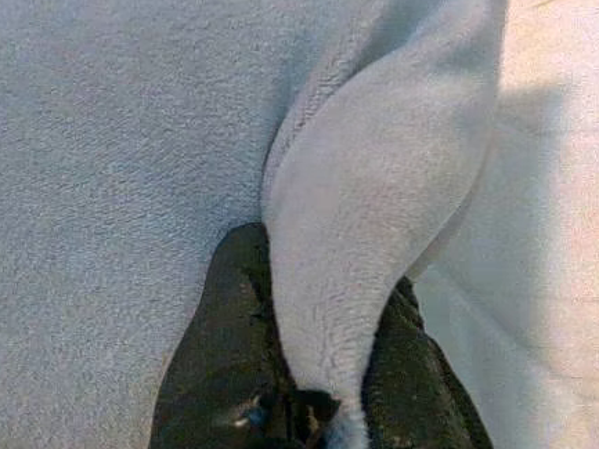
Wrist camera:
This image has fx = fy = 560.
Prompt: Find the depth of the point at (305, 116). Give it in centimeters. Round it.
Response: ~10 centimeters

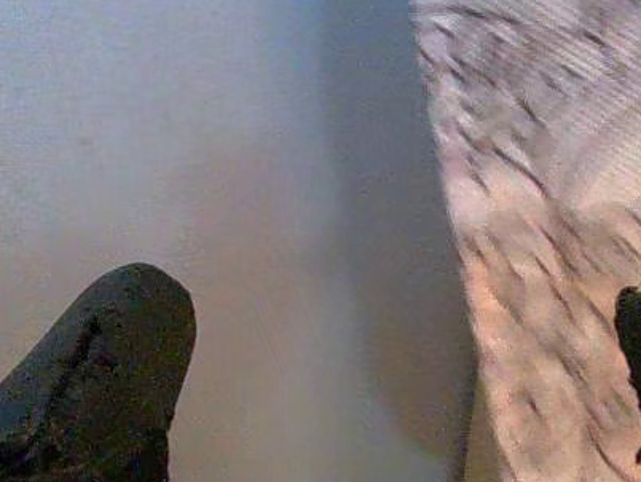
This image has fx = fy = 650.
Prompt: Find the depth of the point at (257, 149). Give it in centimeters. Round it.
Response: ~39 centimeters

